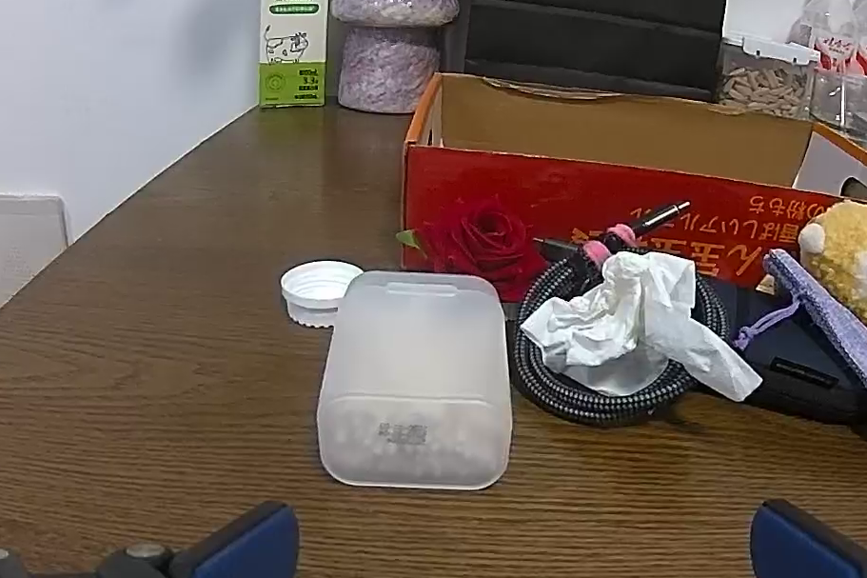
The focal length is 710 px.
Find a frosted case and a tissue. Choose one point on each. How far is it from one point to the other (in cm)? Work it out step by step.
Frosted case: at (417, 385), depth ≈ 23.1 cm
Tissue: at (627, 318), depth ≈ 28.1 cm
Difference in the image plane ≈ 7.9 cm
Depth difference = 28.1 - 23.1 = 5.0 cm
Total distance = sqrt(difference in the image plane^2 + depth difference^2) = sqrt(7.9^2 + 5.0^2) = 9.3 cm
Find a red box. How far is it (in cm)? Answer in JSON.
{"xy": [627, 189], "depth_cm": 36.2}
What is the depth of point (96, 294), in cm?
33.3
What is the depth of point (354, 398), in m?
0.223
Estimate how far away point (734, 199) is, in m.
0.366
